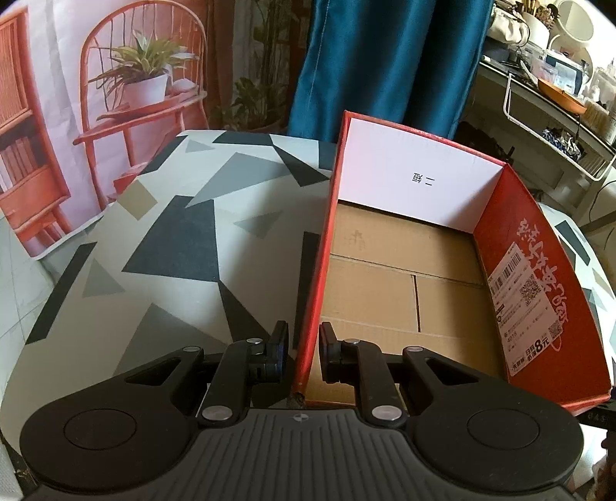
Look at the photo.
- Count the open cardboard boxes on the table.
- One
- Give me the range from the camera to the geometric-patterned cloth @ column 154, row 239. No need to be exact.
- ~0.28 m
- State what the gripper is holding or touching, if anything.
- The gripper's jaws are at the near left edge of the red box, with the box wall between them, though it isn't clear whether they are gripping it.
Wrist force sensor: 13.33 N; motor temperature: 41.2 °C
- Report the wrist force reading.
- The wrist force reading is 13.33 N.
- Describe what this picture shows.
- A black robot gripper is at an open red cardboard box on a table with a geometric-patterned cloth, with a blue curtain and a printed backdrop behind it.
